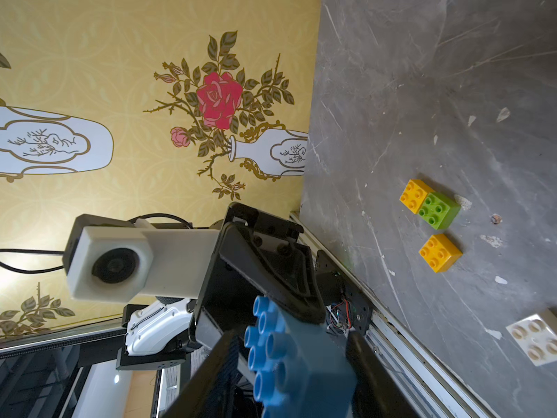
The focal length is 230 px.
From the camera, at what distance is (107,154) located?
22.40 inches

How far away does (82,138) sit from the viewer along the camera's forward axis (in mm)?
544

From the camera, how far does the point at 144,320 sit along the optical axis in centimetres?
38.6

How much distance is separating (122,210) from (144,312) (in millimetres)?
331

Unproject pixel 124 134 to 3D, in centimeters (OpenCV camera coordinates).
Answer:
(-36.1, -16.3, 56.7)

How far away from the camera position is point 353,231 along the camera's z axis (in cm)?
45.2

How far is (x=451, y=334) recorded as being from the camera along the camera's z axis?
280 millimetres

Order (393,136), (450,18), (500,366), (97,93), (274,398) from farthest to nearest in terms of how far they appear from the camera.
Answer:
(97,93) > (393,136) > (450,18) > (500,366) > (274,398)

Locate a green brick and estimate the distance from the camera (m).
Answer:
(438,210), 0.270 m

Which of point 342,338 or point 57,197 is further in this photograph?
point 57,197

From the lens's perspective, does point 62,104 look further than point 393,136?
Yes

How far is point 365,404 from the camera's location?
0.229ft

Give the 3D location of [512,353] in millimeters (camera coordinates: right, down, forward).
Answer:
(232, 134, 224)

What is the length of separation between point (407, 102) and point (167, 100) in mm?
515

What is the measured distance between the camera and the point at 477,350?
0.254 metres

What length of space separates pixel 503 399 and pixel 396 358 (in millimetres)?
140

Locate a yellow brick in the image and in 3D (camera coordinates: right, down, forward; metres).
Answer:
[414,195], at (0.179, -0.016, 0.303)

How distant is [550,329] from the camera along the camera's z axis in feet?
0.610

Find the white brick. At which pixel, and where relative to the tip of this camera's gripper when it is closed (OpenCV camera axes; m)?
(543, 337), offset (0.222, 0.050, 0.096)

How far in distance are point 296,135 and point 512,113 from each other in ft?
1.692
